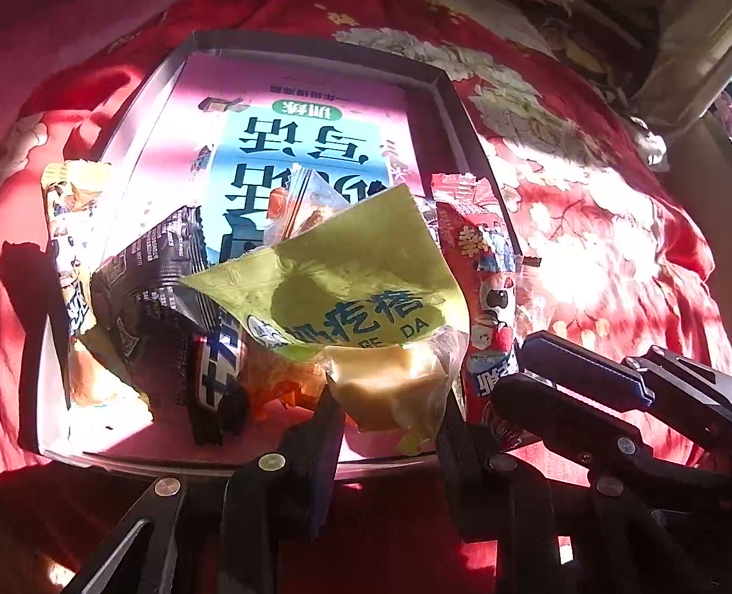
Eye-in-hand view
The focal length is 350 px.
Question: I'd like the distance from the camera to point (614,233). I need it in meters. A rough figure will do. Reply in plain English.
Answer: That's 0.27 m.

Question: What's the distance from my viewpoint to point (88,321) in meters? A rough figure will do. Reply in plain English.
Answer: 0.10 m.

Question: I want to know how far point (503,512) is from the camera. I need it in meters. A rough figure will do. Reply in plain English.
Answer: Depth: 0.07 m.

